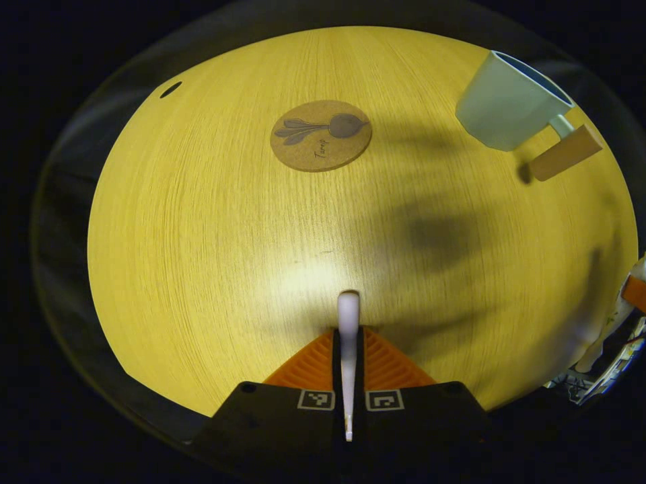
Q1. Pixel (333, 130) is how far from the camera, in centimetres?
A1. 13.6 cm

Q2. Pixel (509, 248) is how far from the camera, in centimetres?
A2. 11.9 cm

Q3. Pixel (252, 275) is how far from the camera, in centimetres?
A3. 14.3 cm

Q4. Pixel (336, 234) is how far from the camera, in centimetres?
A4. 13.7 cm

Q5. Pixel (239, 345) is how far from the camera, in centimetres?
A5. 14.3 cm

Q6. Pixel (174, 225) is how far from the camera, in centimetres?
A6. 15.6 cm

